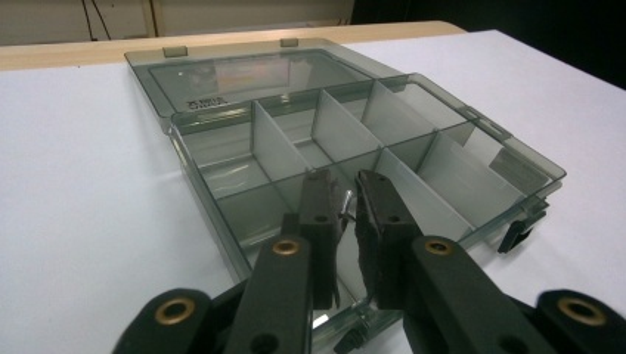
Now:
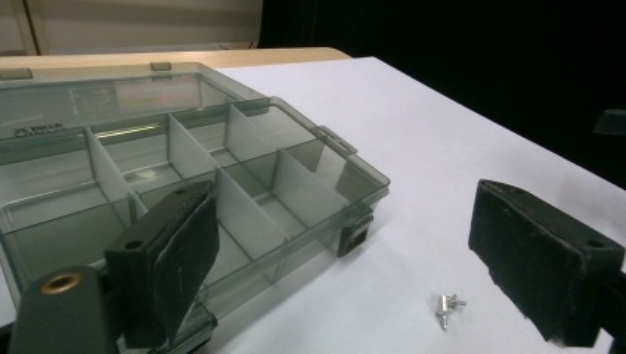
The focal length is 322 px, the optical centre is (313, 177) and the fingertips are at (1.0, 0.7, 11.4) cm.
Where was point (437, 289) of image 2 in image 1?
[621, 303]
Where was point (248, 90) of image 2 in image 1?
[382, 67]
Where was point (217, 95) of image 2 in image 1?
[346, 71]
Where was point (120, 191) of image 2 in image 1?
[292, 163]
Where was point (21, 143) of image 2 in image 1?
[201, 115]
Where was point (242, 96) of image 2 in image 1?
[374, 73]
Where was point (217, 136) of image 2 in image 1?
[357, 113]
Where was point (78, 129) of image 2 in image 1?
[247, 102]
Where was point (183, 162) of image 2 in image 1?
[331, 139]
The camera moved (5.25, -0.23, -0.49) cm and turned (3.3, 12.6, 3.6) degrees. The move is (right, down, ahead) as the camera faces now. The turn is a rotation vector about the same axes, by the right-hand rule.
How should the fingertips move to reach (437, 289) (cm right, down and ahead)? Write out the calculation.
Same point in image 1: (621, 303)
Lens distortion: small
With the camera's turn undone = (621, 303) rotated by (-3.3, -12.6, -3.6) degrees = (518, 288)
Shift in x = 518 − 437 = 81 px
Pixels from centre = 518 − 313 = 205 px
Depth = (focal length × move right − pixels from centre × move ahead) / shift = (322 × 5.25 − 205 × (-0.49)) / 81 = (1690.5 − (-100.45)) / 81 = 1790.95 / 81 = 22.1 cm
Right of the camera = (x − centre x) × depth / focal length = (437 − 313) × 22.1 / 322 = 8.5 cm
Down from the camera = (y − centre y) × depth / focal length = (289 − 177) × 22.1 / 322 = 7.7 cm
From the fingertips = (right, down, depth) − fingertips = (8.5, 7.7, 22.1) − (1.0, 0.7, 11.4) = (7.5, 7.0, 10.7) cm
If I closed now, would that point be between the fingertips? no
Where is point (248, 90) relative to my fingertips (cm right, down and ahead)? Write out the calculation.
Same point in image 1: (382, 67)
Lens distortion: small
With the camera's turn undone = (382, 67) rotated by (-3.3, -12.6, -3.6) degrees = (303, 88)
Shift in x = 303 − 248 = 55 px
Pixels from centre = 303 − 313 = -10 px
Depth = (focal length × move right − pixels from centre × move ahead) / shift = (322 × 5.25 − (-10) × (-0.49)) / 55 = (1690.5 − 4.9) / 55 = 1685.6 / 55 = 30.6 cm
Right of the camera = (x − centre x) × depth / focal length = (248 − 313) × 30.6 / 322 = -6.2 cm
Down from the camera = (y − centre y) × depth / focal length = (90 − 177) × 30.6 / 322 = -8.3 cm
From the fingertips = (right, down, depth) − fingertips = (-6.2, -8.3, 30.6) − (1.0, 0.7, 11.4) = (-7.2, -9.0, 19.2) cm
If I closed now, would that point be between the fingertips? no
